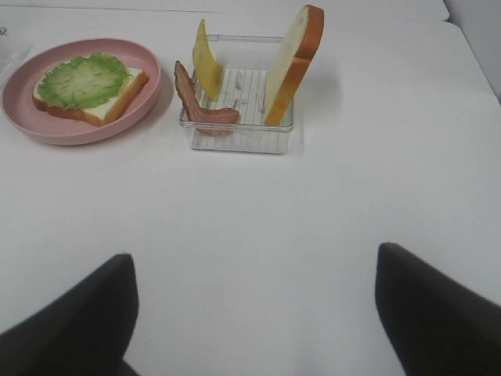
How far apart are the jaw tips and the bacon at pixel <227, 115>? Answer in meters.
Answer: Looks like 0.394 m.
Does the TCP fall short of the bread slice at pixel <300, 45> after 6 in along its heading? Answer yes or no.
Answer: Yes
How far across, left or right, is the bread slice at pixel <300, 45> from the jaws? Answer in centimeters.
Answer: Just about 6.1 cm right.
